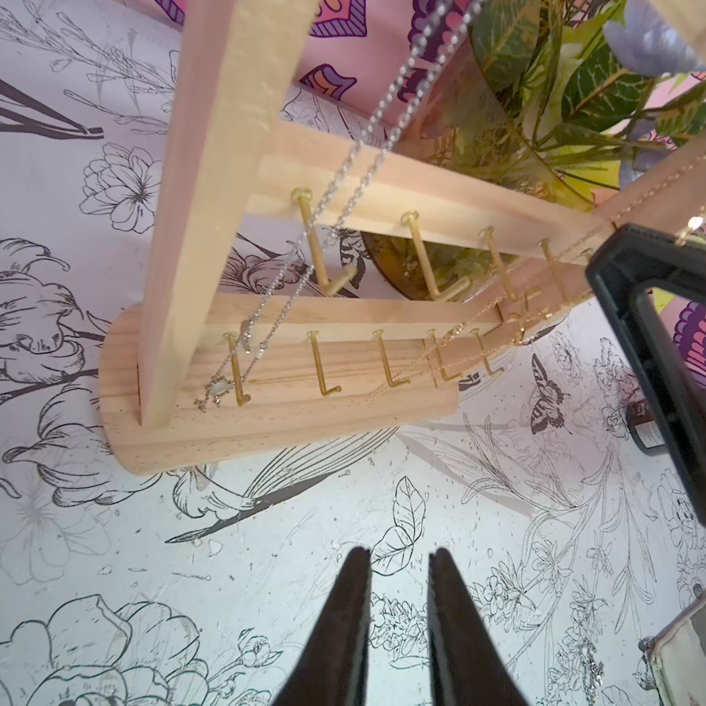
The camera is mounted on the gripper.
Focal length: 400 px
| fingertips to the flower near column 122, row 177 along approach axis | 21.8 cm. |
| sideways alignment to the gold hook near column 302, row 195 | 2.9 cm left. |
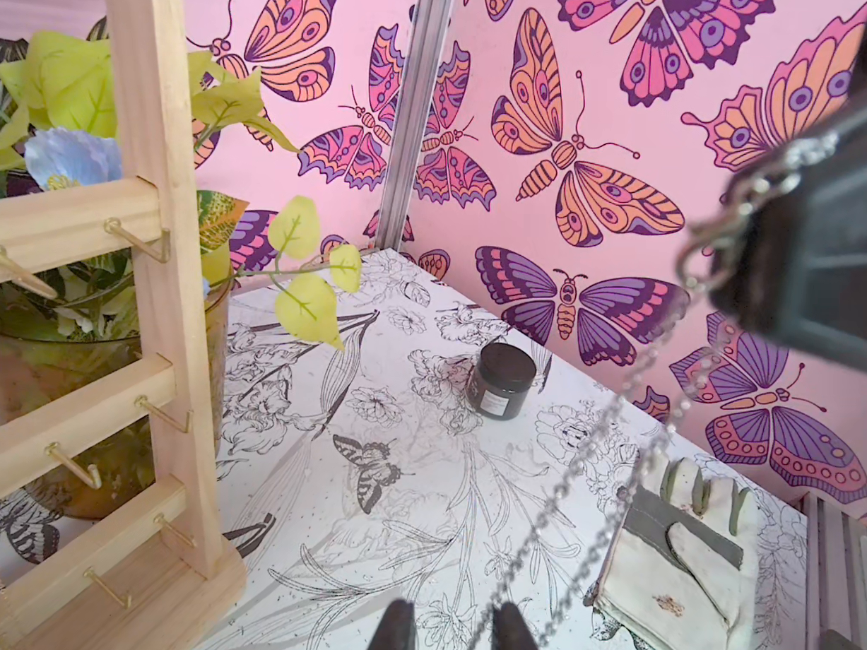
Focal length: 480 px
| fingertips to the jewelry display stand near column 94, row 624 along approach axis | 13.3 cm. |
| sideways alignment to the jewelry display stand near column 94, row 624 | 22.7 cm left. |
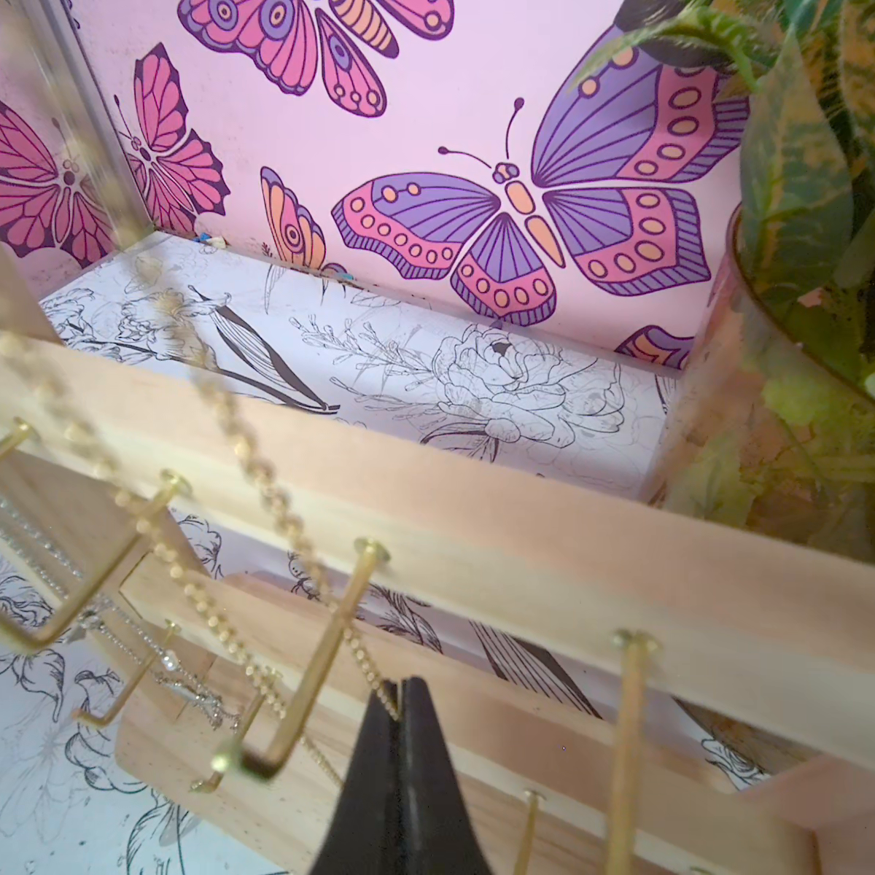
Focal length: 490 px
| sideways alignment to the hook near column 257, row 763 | 1.7 cm left. |
